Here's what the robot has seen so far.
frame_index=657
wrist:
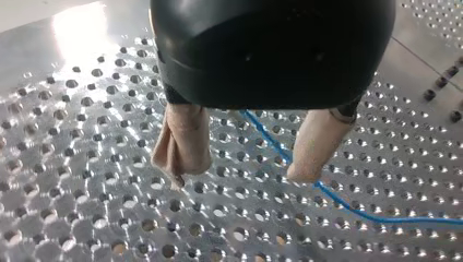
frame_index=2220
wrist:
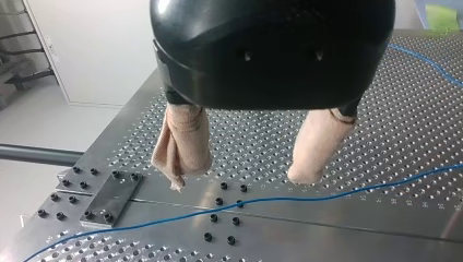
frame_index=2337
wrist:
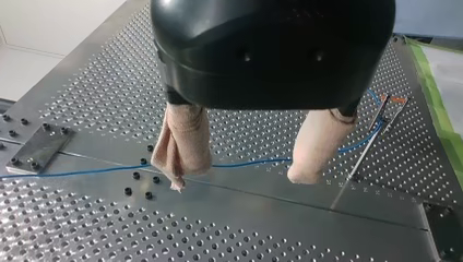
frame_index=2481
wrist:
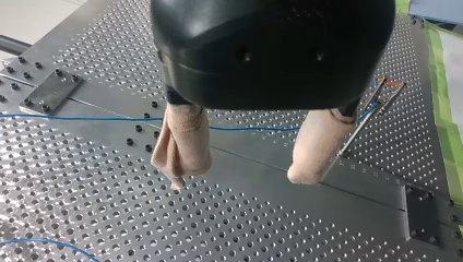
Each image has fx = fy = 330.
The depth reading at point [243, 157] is 54 centimeters.
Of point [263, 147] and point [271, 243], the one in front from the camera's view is point [271, 243].
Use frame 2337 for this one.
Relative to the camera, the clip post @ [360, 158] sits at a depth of 53 centimeters.
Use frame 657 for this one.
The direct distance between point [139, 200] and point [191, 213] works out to 3 centimeters.
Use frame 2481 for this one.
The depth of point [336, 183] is 54 centimeters.
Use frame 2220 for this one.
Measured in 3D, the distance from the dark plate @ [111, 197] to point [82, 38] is 146 centimeters.
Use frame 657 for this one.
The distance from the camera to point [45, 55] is 25 centimeters.
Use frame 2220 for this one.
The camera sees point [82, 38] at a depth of 168 centimeters.
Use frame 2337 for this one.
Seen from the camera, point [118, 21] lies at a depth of 84 centimeters.
